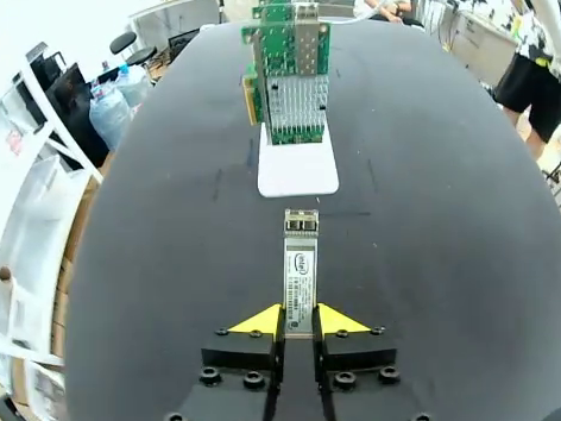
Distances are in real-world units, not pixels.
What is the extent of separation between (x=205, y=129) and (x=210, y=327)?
0.801 feet

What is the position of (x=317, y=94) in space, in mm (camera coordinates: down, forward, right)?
(-95, 187, 29)

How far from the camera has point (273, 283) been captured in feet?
0.66

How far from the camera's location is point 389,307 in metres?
0.18

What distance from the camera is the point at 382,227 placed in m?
0.22

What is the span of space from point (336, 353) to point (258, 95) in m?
0.19

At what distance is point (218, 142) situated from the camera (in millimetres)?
296

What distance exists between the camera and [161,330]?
0.611 feet

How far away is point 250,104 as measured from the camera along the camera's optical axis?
0.660 feet

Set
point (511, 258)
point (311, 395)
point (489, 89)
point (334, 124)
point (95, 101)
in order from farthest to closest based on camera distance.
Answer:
point (489, 89) > point (95, 101) > point (334, 124) > point (511, 258) > point (311, 395)

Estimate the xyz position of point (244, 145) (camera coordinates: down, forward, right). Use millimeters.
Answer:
(-77, 288, -43)

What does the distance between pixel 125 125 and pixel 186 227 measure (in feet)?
5.22

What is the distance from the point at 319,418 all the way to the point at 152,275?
0.19 m

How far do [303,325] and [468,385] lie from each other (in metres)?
0.18

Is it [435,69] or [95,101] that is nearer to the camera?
[435,69]

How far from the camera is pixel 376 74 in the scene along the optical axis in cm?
36.7

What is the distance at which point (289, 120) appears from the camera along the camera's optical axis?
0.21 metres

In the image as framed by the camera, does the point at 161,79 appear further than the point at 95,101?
No

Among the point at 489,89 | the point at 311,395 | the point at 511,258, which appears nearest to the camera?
the point at 311,395

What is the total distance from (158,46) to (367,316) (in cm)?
338.0

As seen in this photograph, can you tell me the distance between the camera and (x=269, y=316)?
98 millimetres

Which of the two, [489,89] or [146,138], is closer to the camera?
[146,138]

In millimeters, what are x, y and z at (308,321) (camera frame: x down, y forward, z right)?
(50, 104, 12)
